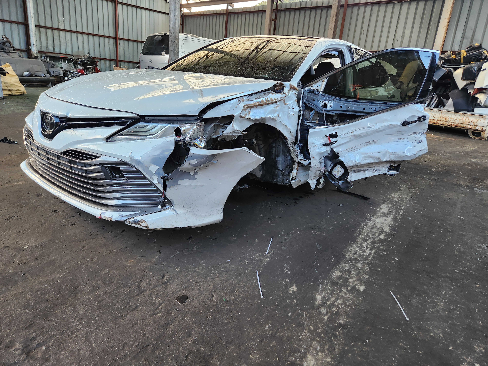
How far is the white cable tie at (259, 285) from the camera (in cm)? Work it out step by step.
Edge pixels: (256, 270), (262, 298)
Real span: about 13.6 cm
Span in pixels = sqrt((262 - 256)^2 + (298 - 270)^2) = 29 px
Focal length: about 320 px
Distance from the camera = focal length * real span / span in pixels = 320 * 13.6 / 29 = 150.1 cm
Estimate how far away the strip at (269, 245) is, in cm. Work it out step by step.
Edge pixels: (272, 237), (266, 253)
Real span: about 10.1 cm
Span in pixels = sqrt((272 - 266)^2 + (253 - 237)^2) = 17 px
Distance from the camera = focal length * real span / span in pixels = 320 * 10.1 / 17 = 190.1 cm
